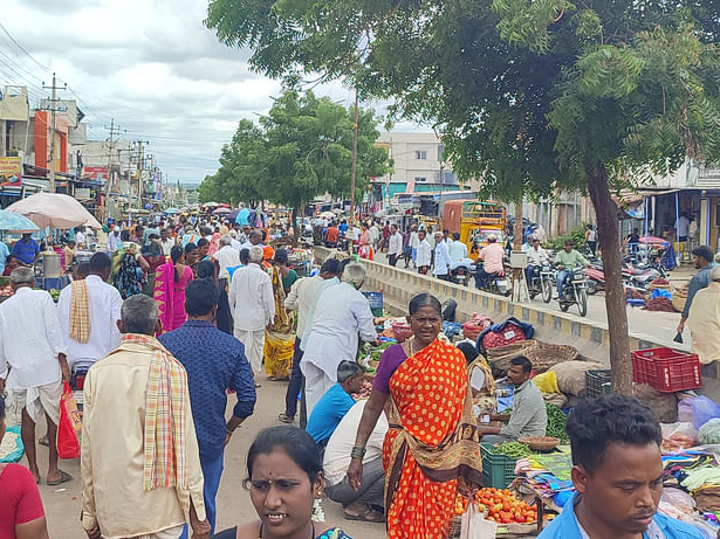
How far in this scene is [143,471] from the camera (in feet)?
12.7

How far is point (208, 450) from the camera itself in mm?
4679

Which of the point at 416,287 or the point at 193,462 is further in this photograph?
the point at 416,287

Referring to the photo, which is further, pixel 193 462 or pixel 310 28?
pixel 310 28

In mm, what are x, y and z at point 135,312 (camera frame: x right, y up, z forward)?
(-1043, -201, 4138)

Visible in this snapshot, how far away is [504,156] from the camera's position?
7934 mm

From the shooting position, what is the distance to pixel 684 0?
283 inches

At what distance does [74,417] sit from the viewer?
265 inches

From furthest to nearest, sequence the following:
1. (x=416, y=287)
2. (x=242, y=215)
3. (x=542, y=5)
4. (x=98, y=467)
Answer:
(x=242, y=215), (x=416, y=287), (x=542, y=5), (x=98, y=467)

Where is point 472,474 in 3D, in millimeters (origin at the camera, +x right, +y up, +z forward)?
(578, -1067, 4814)

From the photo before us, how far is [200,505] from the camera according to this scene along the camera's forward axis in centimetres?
406

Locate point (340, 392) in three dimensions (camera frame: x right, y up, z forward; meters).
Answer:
(-0.16, -0.94, 6.99)

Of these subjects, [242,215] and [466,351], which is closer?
[466,351]

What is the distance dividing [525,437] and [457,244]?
1718cm

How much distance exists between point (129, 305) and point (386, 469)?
164cm

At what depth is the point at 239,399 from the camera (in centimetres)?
483

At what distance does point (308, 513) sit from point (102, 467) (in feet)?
4.73

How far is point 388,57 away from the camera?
756 centimetres

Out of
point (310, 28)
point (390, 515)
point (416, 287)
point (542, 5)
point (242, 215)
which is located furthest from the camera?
point (242, 215)

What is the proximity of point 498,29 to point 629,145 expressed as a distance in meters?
1.30

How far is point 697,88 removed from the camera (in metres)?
6.47

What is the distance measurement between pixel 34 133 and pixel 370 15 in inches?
1732

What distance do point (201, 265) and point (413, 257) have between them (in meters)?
22.1
